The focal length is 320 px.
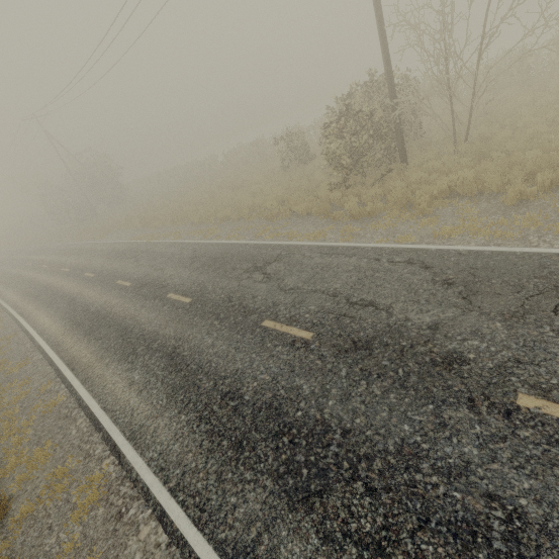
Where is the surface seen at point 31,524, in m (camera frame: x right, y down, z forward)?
(-4.42, 4.37, 5.86)

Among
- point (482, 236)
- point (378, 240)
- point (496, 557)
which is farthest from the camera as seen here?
point (378, 240)

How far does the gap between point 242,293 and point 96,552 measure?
5951 mm

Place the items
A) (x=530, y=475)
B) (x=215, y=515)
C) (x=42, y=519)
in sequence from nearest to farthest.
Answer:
1. (x=530, y=475)
2. (x=215, y=515)
3. (x=42, y=519)

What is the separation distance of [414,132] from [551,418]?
1372cm

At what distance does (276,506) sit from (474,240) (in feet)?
22.6

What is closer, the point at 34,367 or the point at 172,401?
the point at 172,401

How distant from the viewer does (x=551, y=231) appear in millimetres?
6777

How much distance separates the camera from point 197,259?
13211mm

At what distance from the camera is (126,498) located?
5473 mm

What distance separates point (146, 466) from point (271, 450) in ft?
8.01

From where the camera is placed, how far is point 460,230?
7961 mm

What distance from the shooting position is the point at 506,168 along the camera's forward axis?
957cm

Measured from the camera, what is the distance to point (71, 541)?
5268mm

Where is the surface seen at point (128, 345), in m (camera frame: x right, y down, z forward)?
(-4.35, 1.90, 9.45)

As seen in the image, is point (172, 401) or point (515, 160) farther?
point (515, 160)

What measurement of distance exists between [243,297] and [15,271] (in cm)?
2952

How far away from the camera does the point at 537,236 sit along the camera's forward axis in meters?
6.83

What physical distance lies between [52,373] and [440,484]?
11.2m

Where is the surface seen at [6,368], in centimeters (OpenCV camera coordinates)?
(-1007, 328, 1213)

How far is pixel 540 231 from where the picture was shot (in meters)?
6.91

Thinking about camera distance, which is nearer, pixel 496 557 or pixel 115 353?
pixel 496 557
